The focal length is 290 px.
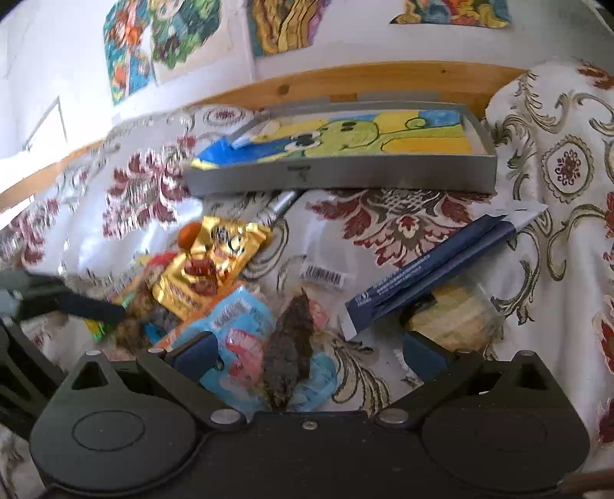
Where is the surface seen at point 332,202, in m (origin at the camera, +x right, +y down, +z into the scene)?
(0.020, -0.058, 0.261)

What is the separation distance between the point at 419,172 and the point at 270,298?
16.2 centimetres

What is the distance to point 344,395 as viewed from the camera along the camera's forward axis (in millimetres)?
151

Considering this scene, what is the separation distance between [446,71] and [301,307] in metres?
0.433

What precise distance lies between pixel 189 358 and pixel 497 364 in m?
0.110

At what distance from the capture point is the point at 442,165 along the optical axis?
8.29 inches

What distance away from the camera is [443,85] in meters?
0.359

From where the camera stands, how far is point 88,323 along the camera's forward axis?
0.221m

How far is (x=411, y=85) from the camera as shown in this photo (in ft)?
1.250

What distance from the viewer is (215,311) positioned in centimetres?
17.5

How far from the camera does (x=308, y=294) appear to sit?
0.680 feet

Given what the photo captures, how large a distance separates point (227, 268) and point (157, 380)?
0.537 ft

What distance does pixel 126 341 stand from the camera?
21.0 cm

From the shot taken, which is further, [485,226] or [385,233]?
[385,233]

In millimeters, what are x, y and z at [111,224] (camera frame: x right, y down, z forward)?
(-268, -55, 317)

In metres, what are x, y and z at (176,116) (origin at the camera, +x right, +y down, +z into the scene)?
(-0.233, -0.259, 0.412)

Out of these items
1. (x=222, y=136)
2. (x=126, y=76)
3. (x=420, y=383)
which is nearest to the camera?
(x=420, y=383)

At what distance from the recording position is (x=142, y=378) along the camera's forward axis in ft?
0.235

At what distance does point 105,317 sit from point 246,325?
11.8 centimetres

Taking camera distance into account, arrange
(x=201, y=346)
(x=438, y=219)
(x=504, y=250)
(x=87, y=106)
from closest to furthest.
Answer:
(x=201, y=346) < (x=504, y=250) < (x=438, y=219) < (x=87, y=106)

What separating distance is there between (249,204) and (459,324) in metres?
0.258

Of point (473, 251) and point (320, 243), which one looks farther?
point (320, 243)
